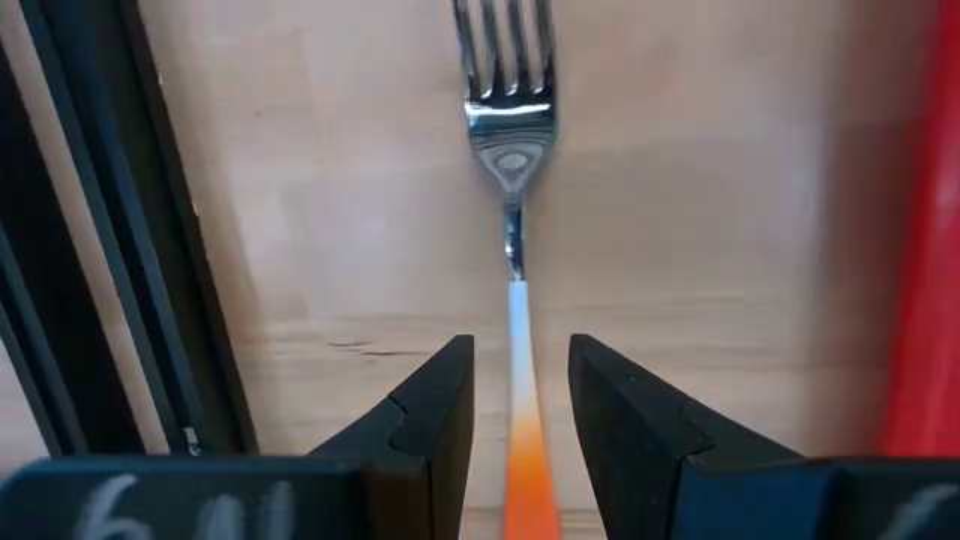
The fork at (507,107) lies ahead of the gripper tips, along the gripper axis, by 0.046 meters.
The sideways correction needed to align the end effector with the fork at (507,107) is 0.003 meters left.
